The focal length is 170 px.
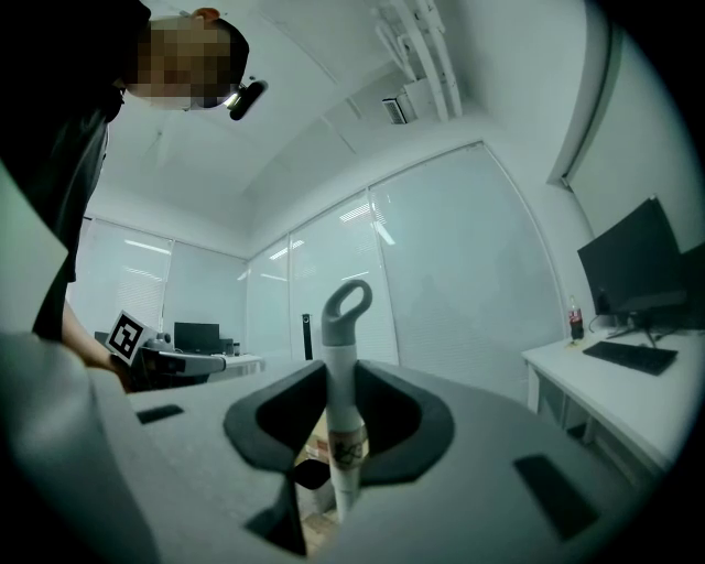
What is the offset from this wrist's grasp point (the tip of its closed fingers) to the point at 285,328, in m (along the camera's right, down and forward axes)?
(-0.714, 0.481, 1.673)

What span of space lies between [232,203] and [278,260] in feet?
5.713

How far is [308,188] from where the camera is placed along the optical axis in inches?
77.18

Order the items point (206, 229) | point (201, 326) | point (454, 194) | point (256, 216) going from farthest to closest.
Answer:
1. point (256, 216)
2. point (206, 229)
3. point (201, 326)
4. point (454, 194)

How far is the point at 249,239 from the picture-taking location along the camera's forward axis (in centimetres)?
268.4

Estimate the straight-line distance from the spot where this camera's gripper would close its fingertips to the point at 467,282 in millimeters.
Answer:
1118

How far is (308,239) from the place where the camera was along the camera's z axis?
1800 millimetres

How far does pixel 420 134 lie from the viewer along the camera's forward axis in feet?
4.046

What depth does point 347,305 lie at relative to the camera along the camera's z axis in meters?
1.392

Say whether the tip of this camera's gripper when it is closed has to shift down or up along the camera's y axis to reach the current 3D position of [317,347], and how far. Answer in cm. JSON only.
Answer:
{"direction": "down", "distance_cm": 56.9}

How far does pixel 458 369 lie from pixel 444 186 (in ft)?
4.290

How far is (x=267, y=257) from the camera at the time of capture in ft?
7.361

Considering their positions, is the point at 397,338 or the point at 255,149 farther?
the point at 255,149

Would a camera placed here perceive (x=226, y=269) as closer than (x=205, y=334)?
No

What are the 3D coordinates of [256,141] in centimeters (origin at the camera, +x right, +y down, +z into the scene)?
(-133.9, -200.9, 177.8)

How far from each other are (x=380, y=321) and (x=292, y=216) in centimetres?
172.2

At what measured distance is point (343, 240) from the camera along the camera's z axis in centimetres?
153.0

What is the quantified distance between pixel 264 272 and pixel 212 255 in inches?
37.91

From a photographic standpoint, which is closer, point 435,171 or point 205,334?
point 435,171

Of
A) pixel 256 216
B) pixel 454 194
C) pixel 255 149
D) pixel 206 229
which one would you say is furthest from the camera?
pixel 256 216

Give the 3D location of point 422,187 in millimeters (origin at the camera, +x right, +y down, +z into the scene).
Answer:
(590, -763, 1187)

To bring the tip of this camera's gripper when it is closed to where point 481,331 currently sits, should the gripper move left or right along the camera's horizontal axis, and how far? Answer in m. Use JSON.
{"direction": "right", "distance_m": 0.810}

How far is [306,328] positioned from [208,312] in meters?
1.747

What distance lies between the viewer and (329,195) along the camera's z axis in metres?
1.725

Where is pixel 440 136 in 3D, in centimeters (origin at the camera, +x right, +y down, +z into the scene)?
(82.7, -133.4, 112.3)

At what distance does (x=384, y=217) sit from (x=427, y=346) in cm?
104.6

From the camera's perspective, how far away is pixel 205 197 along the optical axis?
6.974 feet
